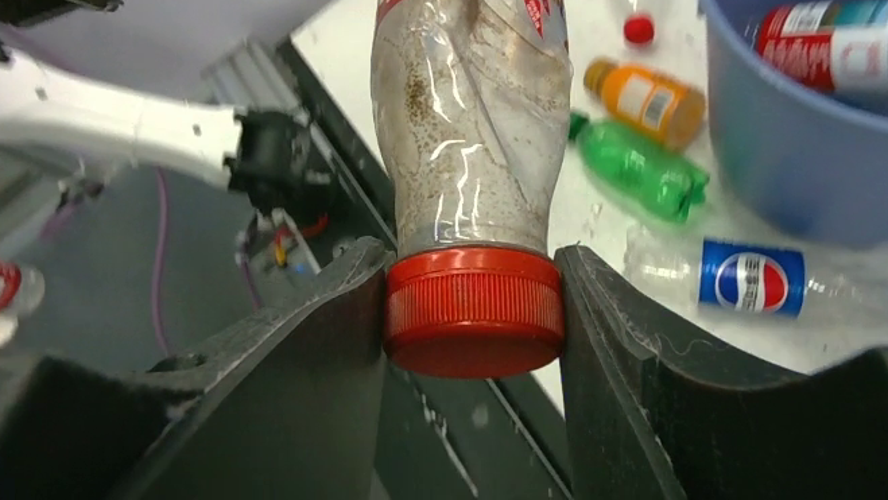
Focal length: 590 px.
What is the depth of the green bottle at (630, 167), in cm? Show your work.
Real size ≈ 5.5 cm
Endpoints: (616, 189), (649, 139)
Size in the image = √((649 - 616)² + (189 - 139)²) = 60 px
Depth = focal length · real size / size in the image = 590 · 5.5 / 60 = 54.1 cm
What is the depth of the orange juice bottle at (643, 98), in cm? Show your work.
Real size ≈ 5.5 cm
Endpoints: (629, 124), (658, 73)
Size in the image = √((658 - 629)² + (124 - 73)²) = 59 px
Depth = focal length · real size / size in the image = 590 · 5.5 / 59 = 55.0 cm
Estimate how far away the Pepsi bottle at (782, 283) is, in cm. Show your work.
Real size ≈ 5.5 cm
Endpoints: (778, 317), (787, 248)
Size in the image = √((787 - 778)² + (317 - 248)²) = 70 px
Depth = focal length · real size / size in the image = 590 · 5.5 / 70 = 46.4 cm
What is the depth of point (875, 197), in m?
0.36
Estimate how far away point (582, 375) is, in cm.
10.7
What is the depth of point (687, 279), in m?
0.48
